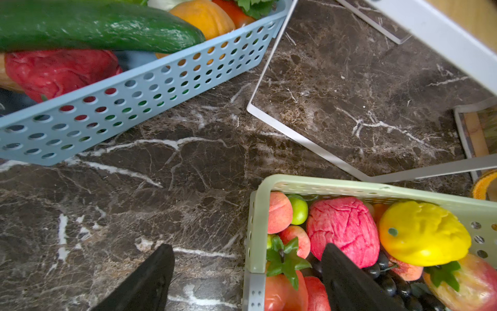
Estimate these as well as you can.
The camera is 8.2 inches above the floor.
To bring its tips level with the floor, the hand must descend 4.2 inches.
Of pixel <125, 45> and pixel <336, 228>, pixel <125, 45> is higher.
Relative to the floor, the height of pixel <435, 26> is 6.3 inches.
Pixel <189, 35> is 3.4 inches above the floor.
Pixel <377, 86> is 0.0 inches above the floor.
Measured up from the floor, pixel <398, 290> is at 1.4 inches.
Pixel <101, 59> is 1.9 inches above the floor.
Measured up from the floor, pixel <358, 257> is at 2.5 inches.
